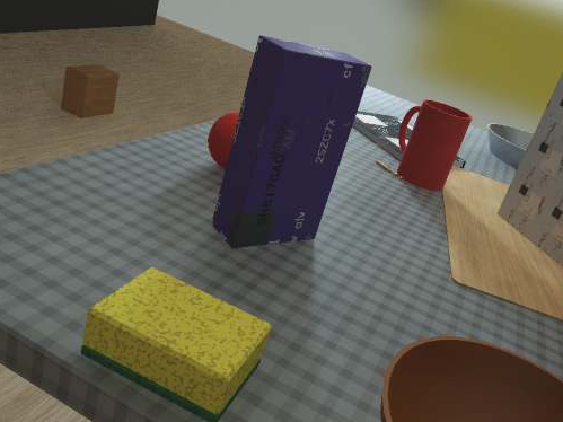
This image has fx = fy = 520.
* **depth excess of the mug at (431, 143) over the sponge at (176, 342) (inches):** 15.6
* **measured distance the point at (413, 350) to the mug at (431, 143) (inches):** 17.3
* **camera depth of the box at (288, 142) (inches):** 16.6
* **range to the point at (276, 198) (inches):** 17.6
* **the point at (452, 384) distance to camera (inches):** 12.6
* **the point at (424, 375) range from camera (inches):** 12.3
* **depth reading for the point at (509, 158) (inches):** 38.3
